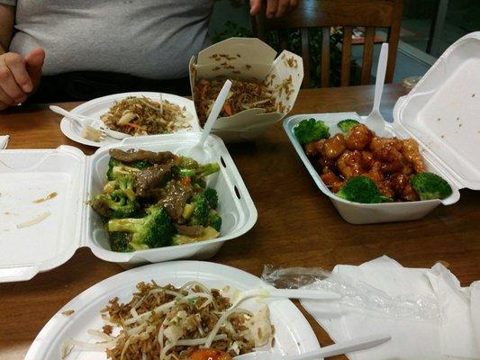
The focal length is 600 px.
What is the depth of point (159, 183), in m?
0.684
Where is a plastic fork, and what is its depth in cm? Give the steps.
Position in the image: (379, 83)
Edges: (375, 131), (384, 42)
Apparent size = √((384 − 375)² + (131 − 42)²) = 89 px
Actual size ≈ 12.2 cm
Distance from the camera = focal length × actual size / apparent size = 600 × 12.2 / 89 = 82.2 cm
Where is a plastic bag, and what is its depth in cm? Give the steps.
Position in the image: (354, 292)
Edges: (264, 270), (439, 313)
Apparent size = √((439 − 264)² + (313 − 270)²) = 180 px
Actual size ≈ 18.6 cm
Distance from the camera = focal length × actual size / apparent size = 600 × 18.6 / 180 = 62.0 cm
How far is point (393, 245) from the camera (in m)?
0.684
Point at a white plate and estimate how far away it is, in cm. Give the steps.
Position in the image: (109, 101)
Edges: (60, 124), (192, 103)
Apparent size = √((192 − 60)² + (124 − 103)²) = 134 px
Actual size ≈ 20.0 cm
Distance from the camera = focal length × actual size / apparent size = 600 × 20.0 / 134 = 89.6 cm
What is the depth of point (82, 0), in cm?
95.3
